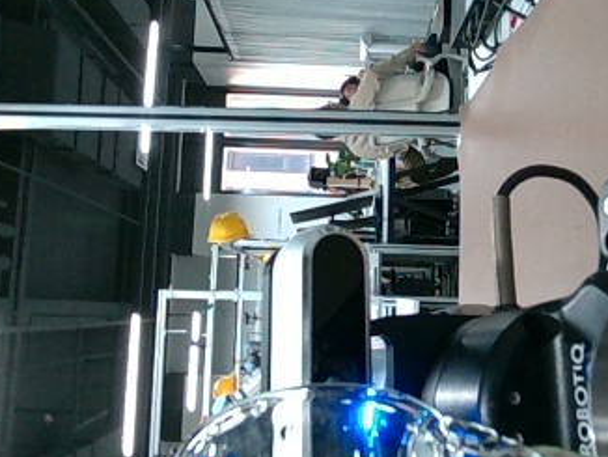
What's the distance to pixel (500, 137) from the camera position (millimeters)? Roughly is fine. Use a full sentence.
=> Looking through the camera, pixel (500, 137) is about 1020 mm away.
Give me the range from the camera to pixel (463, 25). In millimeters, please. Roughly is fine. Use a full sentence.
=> From the viewpoint of this photo, pixel (463, 25) is 1149 mm away.
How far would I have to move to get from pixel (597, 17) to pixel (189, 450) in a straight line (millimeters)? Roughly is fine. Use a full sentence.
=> The direct distance between pixel (597, 17) and pixel (189, 450) works out to 611 mm.
